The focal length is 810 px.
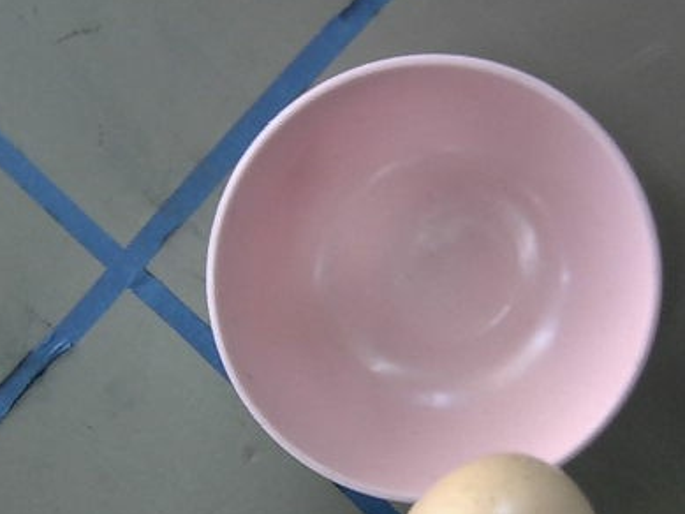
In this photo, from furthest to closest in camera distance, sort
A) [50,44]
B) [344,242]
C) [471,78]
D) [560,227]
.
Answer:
[50,44] > [344,242] > [560,227] > [471,78]

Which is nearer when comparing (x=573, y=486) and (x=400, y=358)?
(x=573, y=486)

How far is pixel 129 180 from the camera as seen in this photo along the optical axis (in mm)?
315

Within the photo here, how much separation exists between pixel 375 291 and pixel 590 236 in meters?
0.08

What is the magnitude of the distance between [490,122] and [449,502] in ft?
0.48

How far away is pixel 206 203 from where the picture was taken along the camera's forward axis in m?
0.31

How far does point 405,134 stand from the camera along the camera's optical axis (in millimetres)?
271

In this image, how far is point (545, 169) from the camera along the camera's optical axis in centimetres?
25.8

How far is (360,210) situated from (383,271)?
0.077 ft

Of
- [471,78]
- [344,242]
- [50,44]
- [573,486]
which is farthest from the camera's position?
[50,44]

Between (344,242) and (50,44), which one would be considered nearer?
(344,242)

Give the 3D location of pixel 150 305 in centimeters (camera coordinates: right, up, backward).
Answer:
(-7.2, -1.9, -31.8)

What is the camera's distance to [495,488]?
0.456 feet

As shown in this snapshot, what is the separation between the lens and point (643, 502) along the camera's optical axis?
288mm

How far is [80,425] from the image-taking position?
0.33 meters

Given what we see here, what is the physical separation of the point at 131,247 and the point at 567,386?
17.0 cm

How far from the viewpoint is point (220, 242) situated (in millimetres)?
252

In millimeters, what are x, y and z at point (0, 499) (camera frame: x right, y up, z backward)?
(-136, -97, -338)

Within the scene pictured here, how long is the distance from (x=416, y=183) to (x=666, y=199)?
8.8 cm

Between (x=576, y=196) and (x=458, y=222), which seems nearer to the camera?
(x=576, y=196)

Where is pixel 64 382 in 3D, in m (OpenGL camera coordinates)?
(-0.108, -0.049, -0.328)

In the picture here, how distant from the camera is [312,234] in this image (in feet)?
0.95

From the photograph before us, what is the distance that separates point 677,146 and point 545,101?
7.4 centimetres
